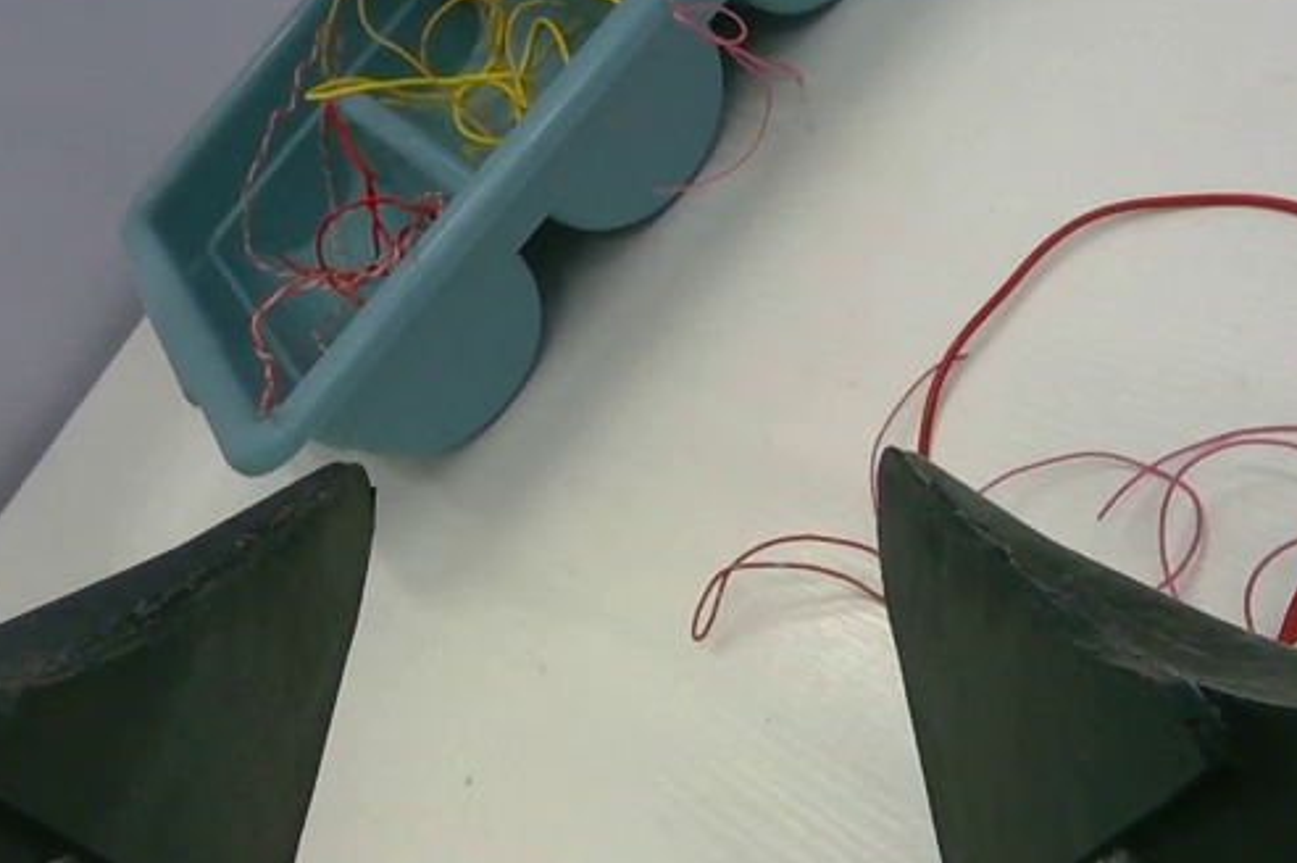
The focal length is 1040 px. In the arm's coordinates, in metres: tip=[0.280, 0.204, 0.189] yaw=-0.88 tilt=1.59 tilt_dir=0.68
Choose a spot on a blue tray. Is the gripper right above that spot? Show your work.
Blue tray: at (409, 372)
Spot straight below the gripper: (1011, 798)
Offset right in the picture ≈ -0.165 m
Offset up in the picture ≈ 0.163 m
Picture right, in the arm's axes = (cos(yaw), sin(yaw)) = (cos(-0.88), sin(-0.88)) = (0.637, -0.771)
Picture up, in the arm's axes = (-sin(yaw), cos(yaw)) = (0.771, 0.637)
Move = offset right × picture right + offset up × picture up = -0.165 × (0.637, -0.771) + 0.163 × (0.771, 0.637) = (0.021, 0.231) m
Target = tip + move = (0.280, 0.204) + (0.021, 0.231) = (0.301, 0.435) m
Length of the move = √(0.021² + 0.231²) = 0.232 m
Lined up (within 0.02 m)? 0.232 ≥ 0.02, so no
